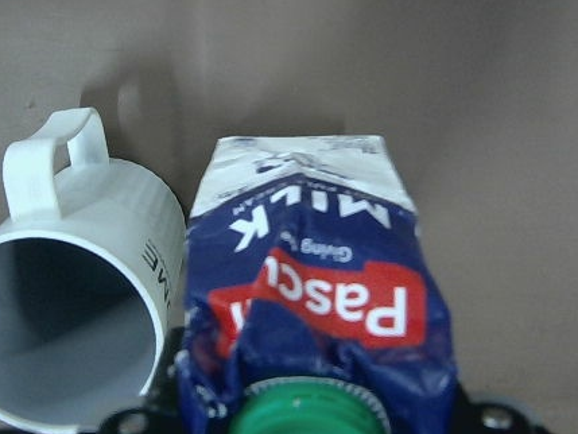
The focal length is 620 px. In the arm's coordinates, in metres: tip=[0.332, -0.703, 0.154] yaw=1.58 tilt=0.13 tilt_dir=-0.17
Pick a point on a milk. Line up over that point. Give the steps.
Milk: at (315, 298)
Where the gripper would land: (281, 187)
Error right in the picture: about 0.003 m
Error up in the picture: about 0.027 m (measured parallel to the ground, though from here the point appears below the landing spot)
Picture right, in the arm's axes = (cos(yaw), sin(yaw)) = (cos(1.58), sin(1.58)) = (-0.009, 1.000)
Picture up, in the arm's axes = (-sin(yaw), cos(yaw)) = (-1.000, -0.009)
Move = error right * picture right + error up * picture up = 0.003 * (-0.009, 1.000) + 0.027 * (-1.000, -0.009) = (-0.027, 0.003) m
Goal = tip + move = (0.332, -0.703) + (-0.027, 0.003) = (0.305, -0.700) m
Distance to move = sqrt((-0.027)^2 + 0.003^2) = 0.027 m
Lined up before moving (within 0.02 m)? 0.027 >= 0.02, so no
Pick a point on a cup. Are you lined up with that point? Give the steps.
Cup: at (59, 320)
Where the gripper would land: (281, 187)
Error right in the picture: about -0.104 m
Error up in the picture: about -0.052 m
Picture right, in the arm's axes = (cos(yaw), sin(yaw)) = (cos(1.58), sin(1.58)) = (-0.009, 1.000)
Picture up, in the arm's axes = (-sin(yaw), cos(yaw)) = (-1.000, -0.009)
Move = error right * picture right + error up * picture up = -0.104 * (-0.009, 1.000) + (-0.052) * (-1.000, -0.009) = (0.053, -0.104) m
Goal = tip + move = (0.332, -0.703) + (0.053, -0.104) = (0.385, -0.807) m
Distance to move = sqrt(0.053^2 + (-0.104)^2) = 0.117 m
Lined up (within 0.02 m)? 0.117 >= 0.02, so no
